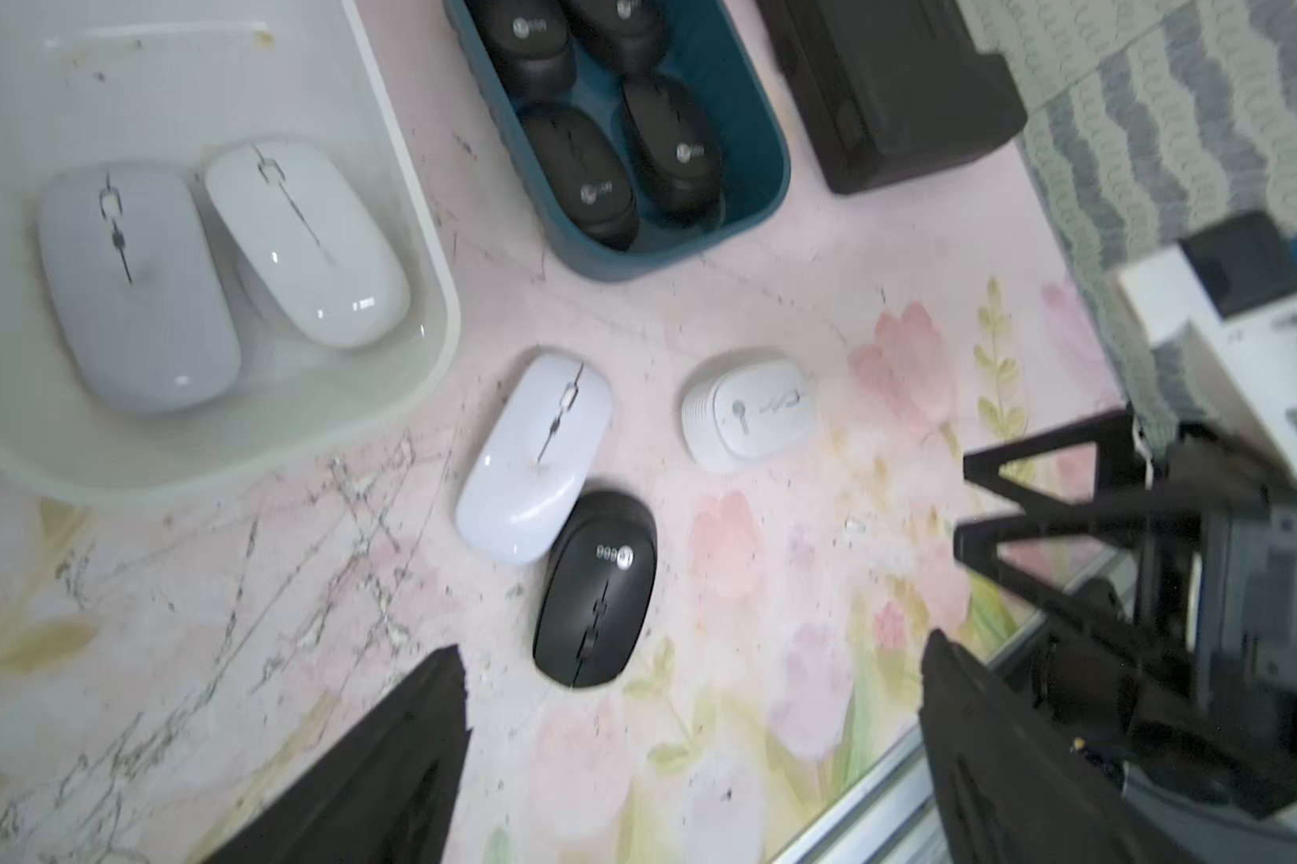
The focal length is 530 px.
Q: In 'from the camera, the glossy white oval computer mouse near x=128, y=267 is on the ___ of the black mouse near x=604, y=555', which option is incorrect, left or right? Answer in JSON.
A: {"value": "right"}
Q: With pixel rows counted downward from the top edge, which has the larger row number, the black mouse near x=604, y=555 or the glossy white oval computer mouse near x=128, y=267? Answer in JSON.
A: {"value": "the black mouse"}
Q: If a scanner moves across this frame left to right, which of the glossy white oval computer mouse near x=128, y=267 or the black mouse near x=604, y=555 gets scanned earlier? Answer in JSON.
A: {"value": "the glossy white oval computer mouse"}
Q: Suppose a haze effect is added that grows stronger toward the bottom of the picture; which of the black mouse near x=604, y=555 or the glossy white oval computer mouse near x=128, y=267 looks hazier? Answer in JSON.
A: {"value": "the black mouse"}
